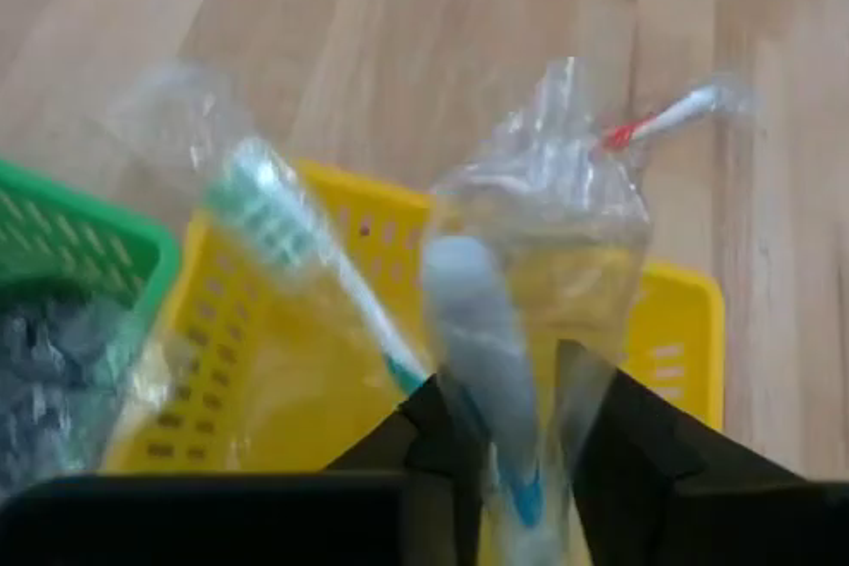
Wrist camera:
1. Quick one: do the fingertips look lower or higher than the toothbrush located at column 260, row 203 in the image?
lower
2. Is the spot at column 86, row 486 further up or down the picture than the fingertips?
down
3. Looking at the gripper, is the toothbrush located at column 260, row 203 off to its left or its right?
left
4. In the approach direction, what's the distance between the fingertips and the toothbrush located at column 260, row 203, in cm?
3.3 cm
